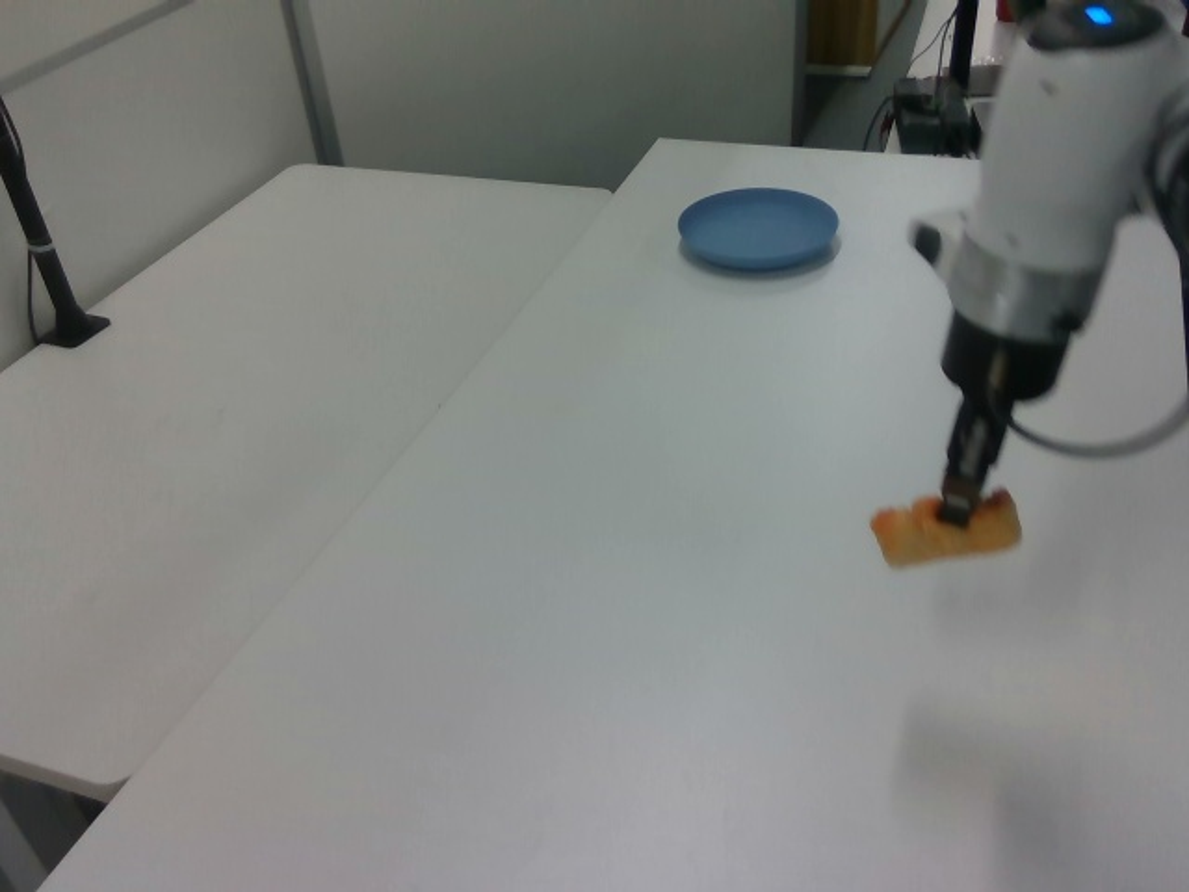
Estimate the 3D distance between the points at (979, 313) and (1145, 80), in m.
0.157
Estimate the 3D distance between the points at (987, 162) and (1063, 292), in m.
0.088
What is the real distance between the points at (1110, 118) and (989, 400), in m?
0.194
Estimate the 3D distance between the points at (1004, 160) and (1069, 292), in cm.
8.9
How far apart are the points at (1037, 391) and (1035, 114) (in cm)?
18.6
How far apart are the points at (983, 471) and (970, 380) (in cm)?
6.0
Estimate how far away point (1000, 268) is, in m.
0.666
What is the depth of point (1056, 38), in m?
0.604
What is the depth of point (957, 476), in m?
0.743
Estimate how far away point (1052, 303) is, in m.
0.667
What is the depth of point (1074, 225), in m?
0.637
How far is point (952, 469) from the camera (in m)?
0.740
